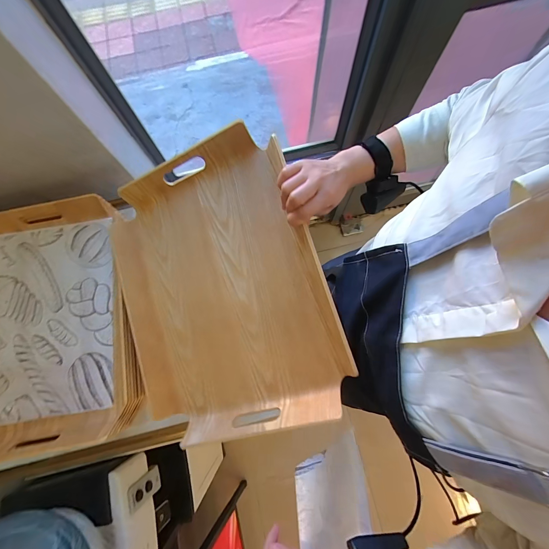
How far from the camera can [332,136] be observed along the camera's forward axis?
181.4 cm

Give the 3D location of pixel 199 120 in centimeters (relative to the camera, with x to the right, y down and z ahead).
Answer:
(-45.7, -94.1, 163.1)

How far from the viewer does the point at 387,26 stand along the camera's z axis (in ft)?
1.904

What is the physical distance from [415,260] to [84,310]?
0.551m

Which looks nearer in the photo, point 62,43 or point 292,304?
point 292,304

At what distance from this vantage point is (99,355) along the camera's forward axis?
47.7 cm

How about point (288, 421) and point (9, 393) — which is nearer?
point (288, 421)

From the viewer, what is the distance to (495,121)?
0.233 m

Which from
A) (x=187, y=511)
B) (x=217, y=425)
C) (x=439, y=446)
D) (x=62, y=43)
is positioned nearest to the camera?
(x=439, y=446)

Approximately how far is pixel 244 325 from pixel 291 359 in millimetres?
90

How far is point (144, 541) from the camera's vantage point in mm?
555

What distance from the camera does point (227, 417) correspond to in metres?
0.410

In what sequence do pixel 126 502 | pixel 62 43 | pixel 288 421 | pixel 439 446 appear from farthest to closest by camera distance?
pixel 126 502 → pixel 62 43 → pixel 288 421 → pixel 439 446

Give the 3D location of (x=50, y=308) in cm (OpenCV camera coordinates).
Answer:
(-41.8, 6.3, 49.7)

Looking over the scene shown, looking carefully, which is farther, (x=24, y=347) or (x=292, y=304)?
(x=24, y=347)

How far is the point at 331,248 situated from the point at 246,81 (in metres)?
1.218

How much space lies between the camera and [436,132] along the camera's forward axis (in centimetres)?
36.6

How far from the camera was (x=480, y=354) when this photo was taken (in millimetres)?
191

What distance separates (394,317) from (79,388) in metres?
0.524

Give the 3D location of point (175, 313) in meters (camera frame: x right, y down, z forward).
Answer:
(-0.169, 0.067, 0.457)

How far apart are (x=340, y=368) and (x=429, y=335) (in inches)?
6.48

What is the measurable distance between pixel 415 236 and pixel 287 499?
1316 millimetres

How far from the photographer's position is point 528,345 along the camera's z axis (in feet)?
0.551
